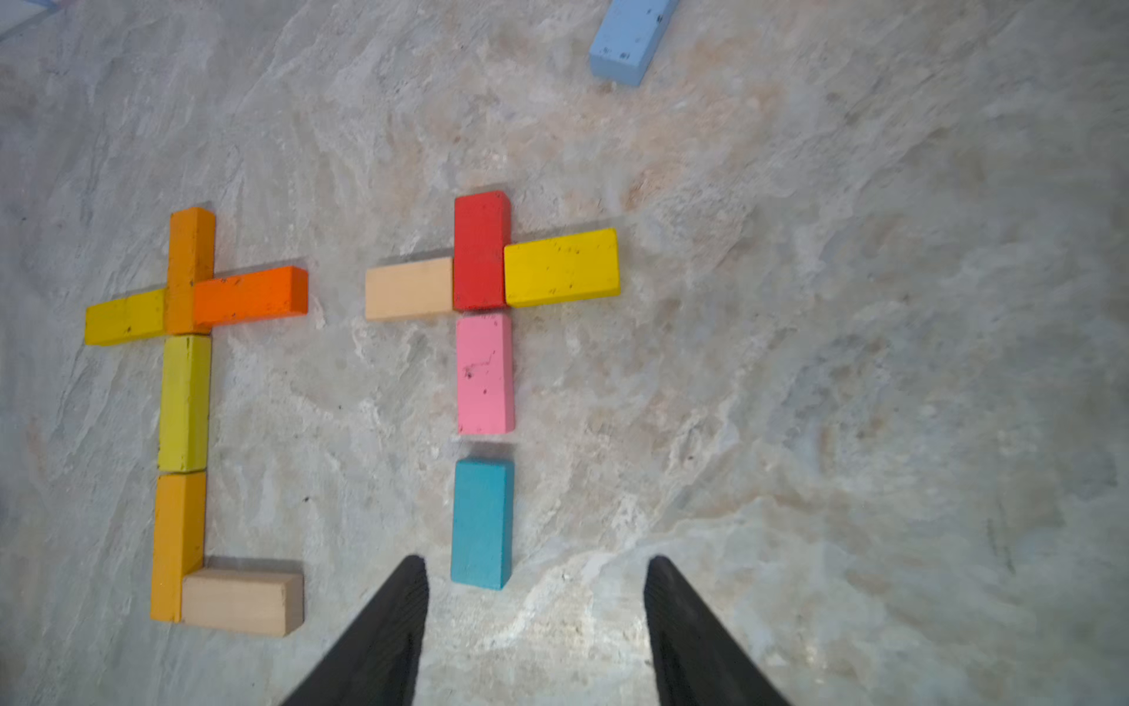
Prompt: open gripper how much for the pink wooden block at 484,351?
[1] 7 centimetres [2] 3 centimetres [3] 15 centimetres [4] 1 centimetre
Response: 2

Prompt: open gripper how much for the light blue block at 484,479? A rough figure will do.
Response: 3 centimetres

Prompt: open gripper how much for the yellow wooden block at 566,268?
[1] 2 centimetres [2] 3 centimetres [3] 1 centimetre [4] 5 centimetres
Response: 2

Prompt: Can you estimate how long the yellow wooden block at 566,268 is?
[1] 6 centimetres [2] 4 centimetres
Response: 1

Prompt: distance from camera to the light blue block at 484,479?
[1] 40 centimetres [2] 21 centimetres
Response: 2

